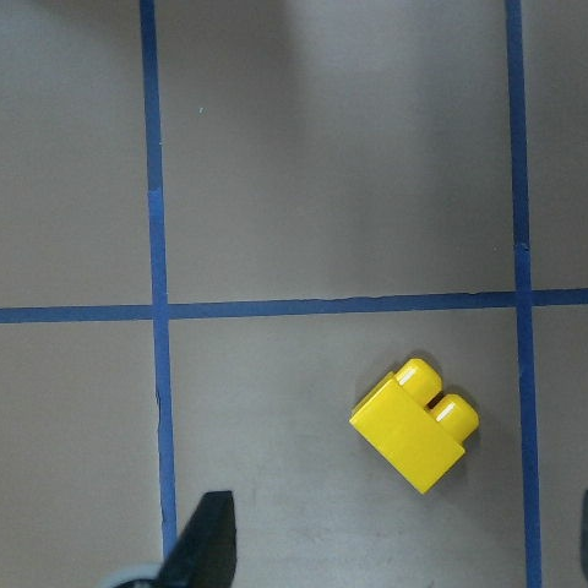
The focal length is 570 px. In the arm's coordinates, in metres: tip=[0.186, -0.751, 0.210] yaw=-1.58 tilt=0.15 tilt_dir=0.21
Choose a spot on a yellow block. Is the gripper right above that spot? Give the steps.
Yellow block: pixel (418, 437)
Where the gripper would land: (402, 402)
Error right in the image ≈ 0.009 m
Error up in the image ≈ -0.022 m
Image right, in the arm's axes = (cos(yaw), sin(yaw)) = (cos(-1.58), sin(-1.58)) = (-0.009, -1.000)
Image up, in the arm's axes = (-sin(yaw), cos(yaw)) = (1.000, -0.009)
Move = error right × image right + error up × image up = 0.009 × (-0.009, -1.000) + (-0.022) × (1.000, -0.009) = (-0.022, -0.009) m
Goal = tip + move = (0.186, -0.751) + (-0.022, -0.009) = (0.164, -0.760) m
Length of the move = √((-0.022)² + (-0.009)²) = 0.024 m
Lined up (within 0.02 m)? 0.024 ≥ 0.02, so no
